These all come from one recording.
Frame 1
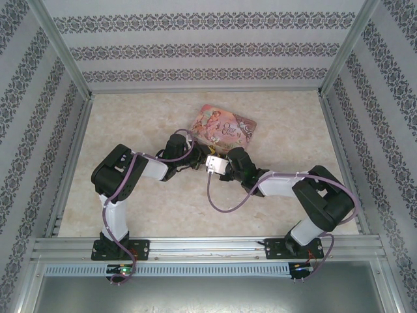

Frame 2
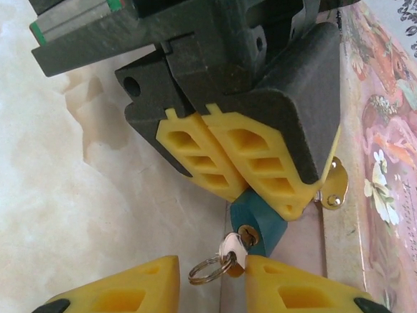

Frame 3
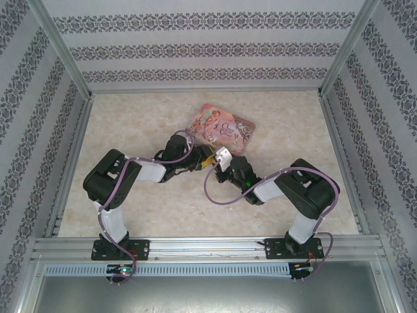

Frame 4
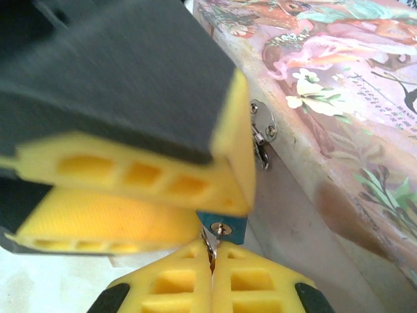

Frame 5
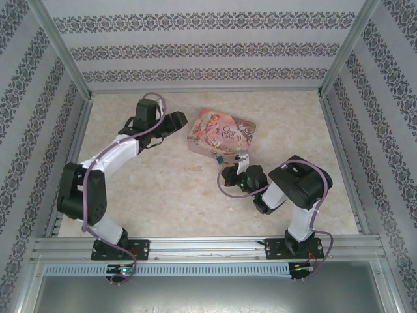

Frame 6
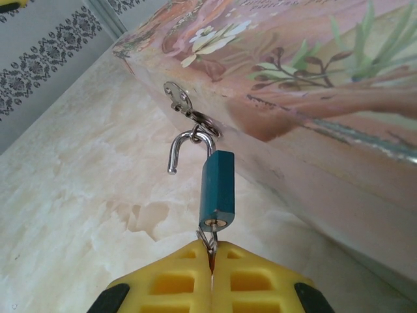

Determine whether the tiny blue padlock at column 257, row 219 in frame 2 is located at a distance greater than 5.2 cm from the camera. Yes
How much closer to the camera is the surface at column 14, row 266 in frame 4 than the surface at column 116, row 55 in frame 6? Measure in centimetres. 4.1 cm
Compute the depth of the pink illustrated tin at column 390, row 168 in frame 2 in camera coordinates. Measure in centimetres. 13.0 cm
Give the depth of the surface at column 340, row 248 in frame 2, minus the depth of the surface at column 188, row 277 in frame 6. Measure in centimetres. 2.5 cm
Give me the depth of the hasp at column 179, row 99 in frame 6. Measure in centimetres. 11.3 cm
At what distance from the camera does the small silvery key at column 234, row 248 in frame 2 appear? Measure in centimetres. 9.2 cm
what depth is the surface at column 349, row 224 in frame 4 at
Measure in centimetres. 7.9 cm
